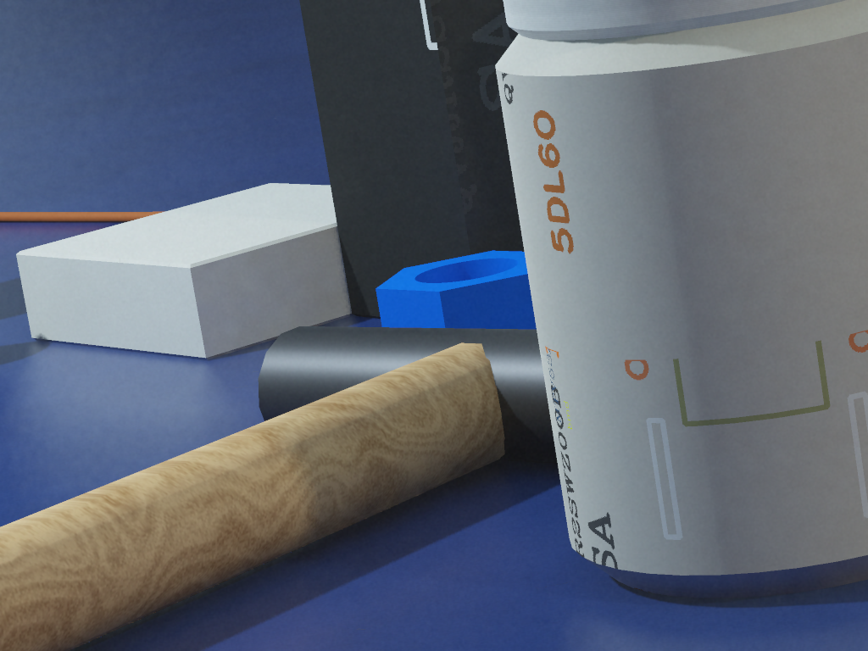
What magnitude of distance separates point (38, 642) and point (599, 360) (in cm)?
10.8

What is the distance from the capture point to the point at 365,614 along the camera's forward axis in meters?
0.581

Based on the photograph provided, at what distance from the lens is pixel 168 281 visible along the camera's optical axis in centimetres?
83.3

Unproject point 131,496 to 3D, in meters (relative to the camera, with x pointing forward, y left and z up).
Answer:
(0.592, 0.054, -0.031)

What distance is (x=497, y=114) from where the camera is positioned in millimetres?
808

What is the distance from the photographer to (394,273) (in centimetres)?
83.4

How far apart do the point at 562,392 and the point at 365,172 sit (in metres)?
0.276

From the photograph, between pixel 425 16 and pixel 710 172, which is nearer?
pixel 710 172

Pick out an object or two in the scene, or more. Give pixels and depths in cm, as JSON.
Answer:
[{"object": "box", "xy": [193, 275], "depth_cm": 82.4}]

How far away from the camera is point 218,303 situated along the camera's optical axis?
2.720 feet

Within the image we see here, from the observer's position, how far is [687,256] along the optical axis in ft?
1.764

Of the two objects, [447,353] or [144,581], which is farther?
[447,353]

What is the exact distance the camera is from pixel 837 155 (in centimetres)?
53.5

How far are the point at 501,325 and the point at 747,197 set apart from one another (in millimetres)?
233

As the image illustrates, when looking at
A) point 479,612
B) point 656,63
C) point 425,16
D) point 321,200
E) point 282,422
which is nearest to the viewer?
point 656,63

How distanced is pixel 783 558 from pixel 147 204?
58.7cm

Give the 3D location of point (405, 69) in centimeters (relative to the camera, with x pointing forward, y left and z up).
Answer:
(80.8, 0.7, 6.3)

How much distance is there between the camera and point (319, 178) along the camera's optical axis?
110.3 cm
